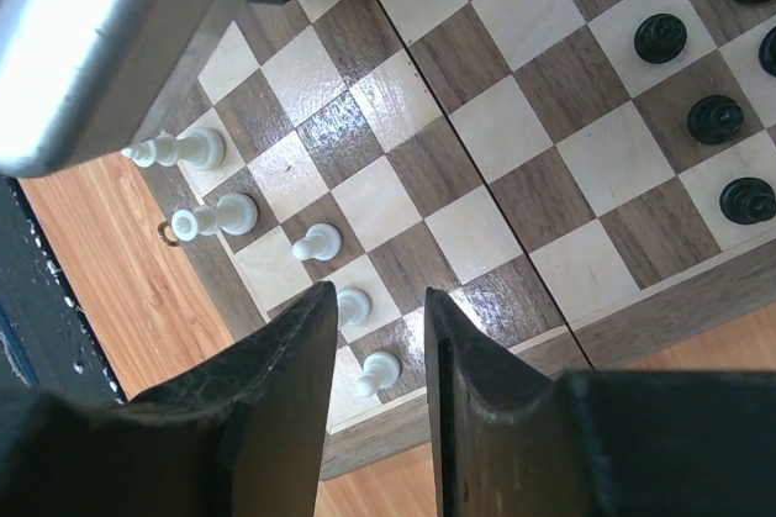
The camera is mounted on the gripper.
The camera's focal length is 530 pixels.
From the fingertips, the distance to the white pawn at <232, 217> comes to 4.3 in.
Depth-wise, along the approach, the board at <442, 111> lies in front of the fingers by 3.3 in.
To reach the board, the hand has to go right.
